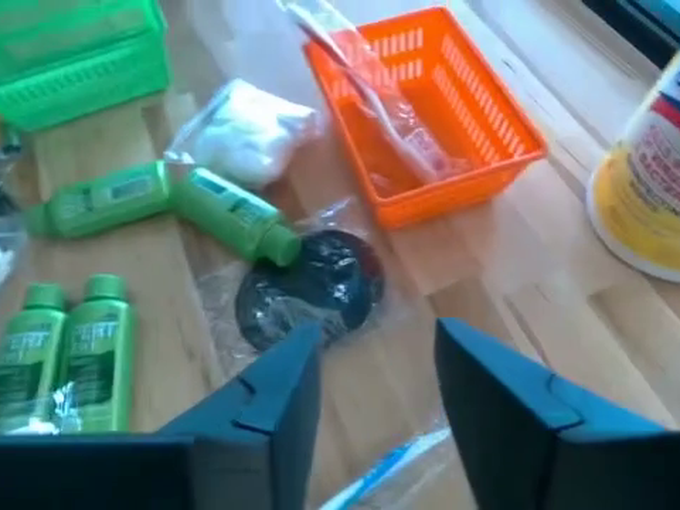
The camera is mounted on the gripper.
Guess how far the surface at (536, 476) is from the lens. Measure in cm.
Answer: Estimated at 6.2 cm.
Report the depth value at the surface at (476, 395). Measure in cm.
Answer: Close to 8.0 cm.
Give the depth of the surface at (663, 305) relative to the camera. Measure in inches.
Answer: It's 11.0 in away.
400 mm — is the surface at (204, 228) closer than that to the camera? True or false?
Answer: True
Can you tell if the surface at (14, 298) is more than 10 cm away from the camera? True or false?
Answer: True
